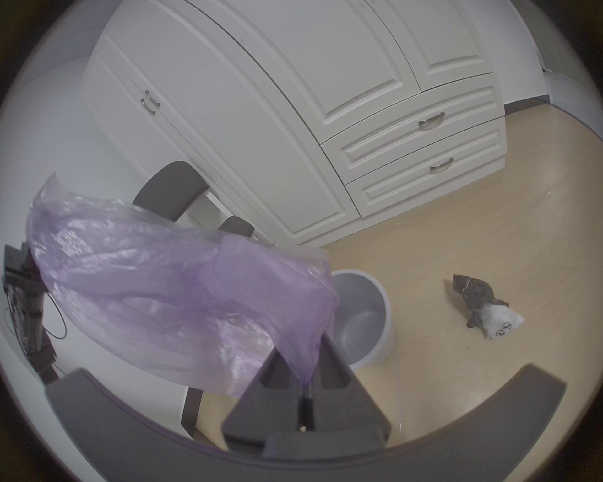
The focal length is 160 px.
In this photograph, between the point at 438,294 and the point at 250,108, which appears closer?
the point at 438,294

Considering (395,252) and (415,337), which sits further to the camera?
(395,252)

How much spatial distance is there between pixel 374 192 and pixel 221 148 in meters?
0.627

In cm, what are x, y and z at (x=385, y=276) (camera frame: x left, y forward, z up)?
(-30.4, 54.4, -12.9)

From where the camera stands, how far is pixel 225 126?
1.561 feet

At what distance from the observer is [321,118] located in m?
0.445

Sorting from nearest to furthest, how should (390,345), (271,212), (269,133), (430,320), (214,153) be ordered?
(390,345) → (430,320) → (269,133) → (214,153) → (271,212)

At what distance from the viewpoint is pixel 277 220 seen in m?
0.764

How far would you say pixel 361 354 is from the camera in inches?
16.61

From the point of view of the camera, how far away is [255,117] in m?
0.455

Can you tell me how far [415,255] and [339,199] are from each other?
0.368 m

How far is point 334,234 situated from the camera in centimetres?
80.9

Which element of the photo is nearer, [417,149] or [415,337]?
[415,337]

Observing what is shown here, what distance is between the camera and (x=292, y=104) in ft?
1.382

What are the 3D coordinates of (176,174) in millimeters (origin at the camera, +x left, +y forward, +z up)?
(509, 533, 275)

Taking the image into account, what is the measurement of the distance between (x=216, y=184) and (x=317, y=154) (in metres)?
0.450

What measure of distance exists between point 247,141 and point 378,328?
0.764 m

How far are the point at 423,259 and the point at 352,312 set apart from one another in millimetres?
311

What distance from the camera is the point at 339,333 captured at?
1.616ft

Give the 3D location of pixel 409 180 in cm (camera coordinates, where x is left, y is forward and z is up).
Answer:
(-42.7, 54.9, 24.0)

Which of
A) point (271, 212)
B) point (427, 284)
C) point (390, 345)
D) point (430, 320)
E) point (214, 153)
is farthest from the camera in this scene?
point (271, 212)

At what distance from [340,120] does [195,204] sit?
0.750 metres

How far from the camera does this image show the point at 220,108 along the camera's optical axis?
42.8 centimetres
